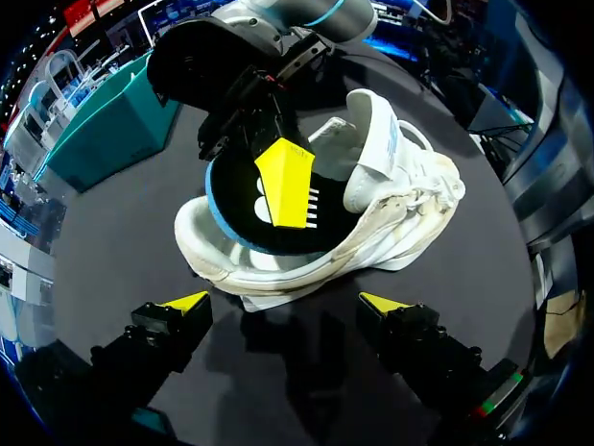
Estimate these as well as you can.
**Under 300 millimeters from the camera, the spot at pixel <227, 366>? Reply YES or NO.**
YES.

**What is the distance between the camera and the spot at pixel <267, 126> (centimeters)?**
9.7 centimeters.

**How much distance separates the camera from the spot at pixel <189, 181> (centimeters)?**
25.1 centimeters.

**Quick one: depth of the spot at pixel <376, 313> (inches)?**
3.3 inches.

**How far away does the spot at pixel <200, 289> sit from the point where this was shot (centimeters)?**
19.2 centimeters.

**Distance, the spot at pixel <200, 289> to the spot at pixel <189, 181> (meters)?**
0.150 meters.

